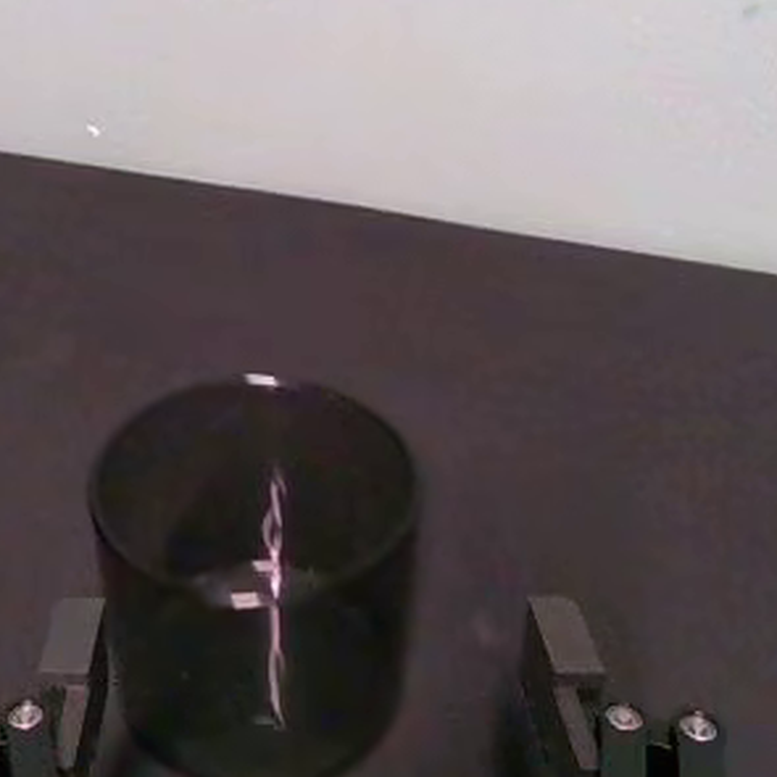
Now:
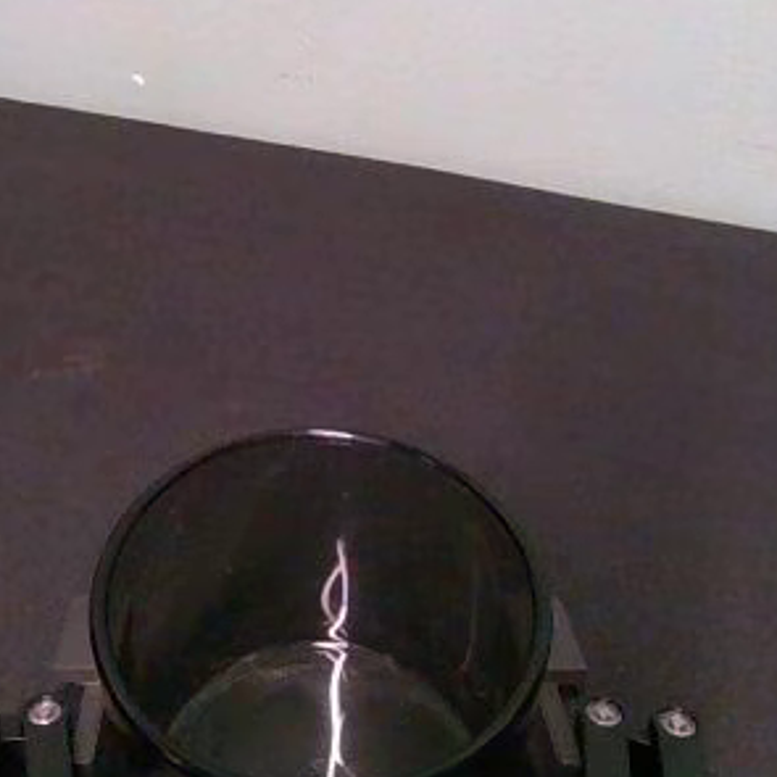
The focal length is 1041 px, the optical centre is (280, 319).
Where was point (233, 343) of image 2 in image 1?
[179, 335]
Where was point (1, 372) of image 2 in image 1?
out of view
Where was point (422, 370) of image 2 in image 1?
[333, 352]
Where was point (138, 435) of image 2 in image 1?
[103, 403]
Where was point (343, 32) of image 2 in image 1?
[268, 90]
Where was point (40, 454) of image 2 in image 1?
[24, 417]
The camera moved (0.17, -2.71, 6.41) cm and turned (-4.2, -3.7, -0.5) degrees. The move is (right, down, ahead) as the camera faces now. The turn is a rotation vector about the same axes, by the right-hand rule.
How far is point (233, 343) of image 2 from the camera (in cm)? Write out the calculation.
Match in image 1: (179, 335)
Lens distortion: small
Corrected for the turn = (179, 335) rotated by (4.2, 3.7, 0.5) degrees = (247, 258)
Disparity in y = 258 − 343 = -85 px
Pixels from centre = 258 − 319 = -61 px
Depth = (focal length × move down − pixels from centre × move ahead) ÷ disparity = (1041 × (-2.71) − (-61) × 6.41) ÷ (-85) = (-2821.11 − (-391.01)) ÷ (-85) = -2430.1 ÷ (-85) = 28.6 cm
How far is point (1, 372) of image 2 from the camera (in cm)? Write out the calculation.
Match in image 1: out of view, so can't triangulate
Depth by eye ≈ 28.1 cm
